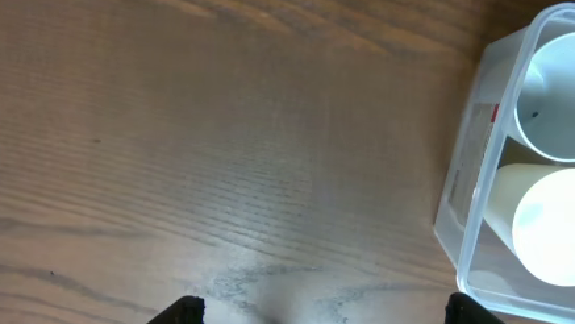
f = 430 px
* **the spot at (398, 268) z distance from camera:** 0.358 metres.
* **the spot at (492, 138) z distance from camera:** 0.246 metres.
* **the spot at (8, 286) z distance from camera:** 0.377 metres.
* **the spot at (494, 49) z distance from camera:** 0.308 metres.
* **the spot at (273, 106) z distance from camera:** 0.342 metres.
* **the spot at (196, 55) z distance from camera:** 0.339 metres.
